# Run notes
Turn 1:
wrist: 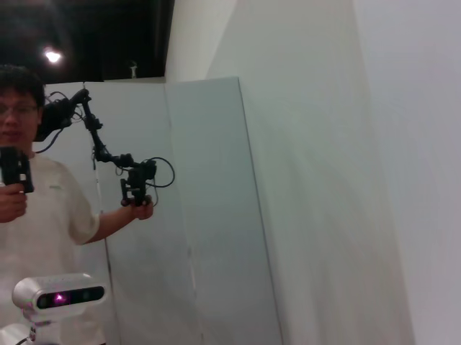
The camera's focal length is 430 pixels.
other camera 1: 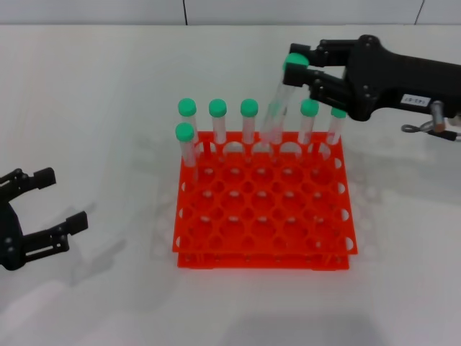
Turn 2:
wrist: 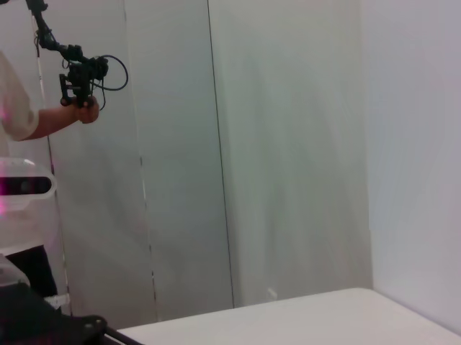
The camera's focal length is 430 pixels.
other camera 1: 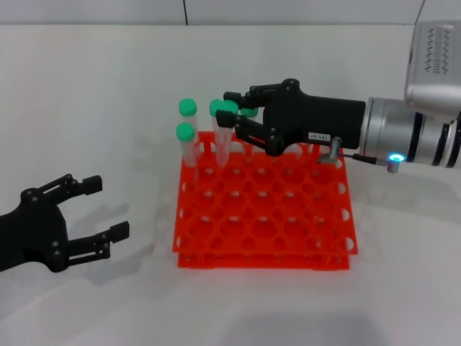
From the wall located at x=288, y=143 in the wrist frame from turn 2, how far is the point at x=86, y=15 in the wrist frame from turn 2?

1004mm

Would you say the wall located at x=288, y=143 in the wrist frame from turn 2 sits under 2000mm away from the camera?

yes

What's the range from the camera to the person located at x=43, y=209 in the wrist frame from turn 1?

1273mm

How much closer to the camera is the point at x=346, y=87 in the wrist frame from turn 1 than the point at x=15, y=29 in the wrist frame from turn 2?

500mm

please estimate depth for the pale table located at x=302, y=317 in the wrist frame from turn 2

688mm

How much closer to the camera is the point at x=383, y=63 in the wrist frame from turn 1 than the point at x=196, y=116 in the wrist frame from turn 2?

1059mm

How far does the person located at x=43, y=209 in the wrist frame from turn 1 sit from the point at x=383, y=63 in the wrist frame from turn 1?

999mm

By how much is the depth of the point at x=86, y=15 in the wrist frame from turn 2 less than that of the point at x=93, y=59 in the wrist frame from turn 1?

2874mm

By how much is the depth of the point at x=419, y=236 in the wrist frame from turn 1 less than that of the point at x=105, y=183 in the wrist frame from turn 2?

1086mm

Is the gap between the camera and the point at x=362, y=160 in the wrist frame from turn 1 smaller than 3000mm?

yes

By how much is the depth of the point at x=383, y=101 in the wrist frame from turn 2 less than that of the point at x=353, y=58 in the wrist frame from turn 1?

371mm

